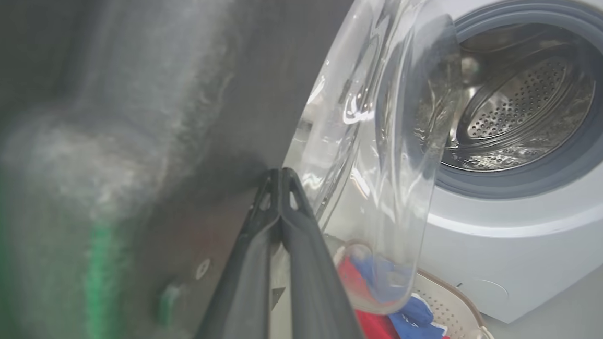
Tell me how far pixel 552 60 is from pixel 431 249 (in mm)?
579

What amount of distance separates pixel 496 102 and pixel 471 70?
0.123 metres

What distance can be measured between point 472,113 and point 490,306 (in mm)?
530

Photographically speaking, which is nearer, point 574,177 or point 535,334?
point 574,177

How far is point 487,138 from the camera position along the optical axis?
2.584 feet

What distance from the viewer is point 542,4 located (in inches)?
12.98

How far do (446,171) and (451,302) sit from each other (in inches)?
10.77

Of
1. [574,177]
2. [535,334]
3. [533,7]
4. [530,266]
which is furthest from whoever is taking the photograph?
[535,334]

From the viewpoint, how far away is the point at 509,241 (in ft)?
1.683

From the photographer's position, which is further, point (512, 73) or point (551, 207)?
point (512, 73)

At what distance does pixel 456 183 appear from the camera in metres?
0.513

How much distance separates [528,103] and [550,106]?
2.00 inches

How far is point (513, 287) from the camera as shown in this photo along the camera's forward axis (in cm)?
56.9

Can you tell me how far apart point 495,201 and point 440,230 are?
0.390 feet

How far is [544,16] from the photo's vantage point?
1.096 ft

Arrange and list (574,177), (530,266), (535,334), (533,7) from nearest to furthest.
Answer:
(533,7) → (574,177) → (530,266) → (535,334)

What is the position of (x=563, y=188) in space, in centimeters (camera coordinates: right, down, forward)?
(45.7, 3.3, 44.4)

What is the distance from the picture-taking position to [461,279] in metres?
0.612

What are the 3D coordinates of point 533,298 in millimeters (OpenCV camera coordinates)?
(510, 284, 565)

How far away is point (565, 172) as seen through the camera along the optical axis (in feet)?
1.413

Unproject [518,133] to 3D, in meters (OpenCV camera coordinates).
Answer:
(0.614, -0.101, 0.722)

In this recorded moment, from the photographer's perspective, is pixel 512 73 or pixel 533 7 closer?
pixel 533 7

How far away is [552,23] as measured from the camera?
0.335 metres
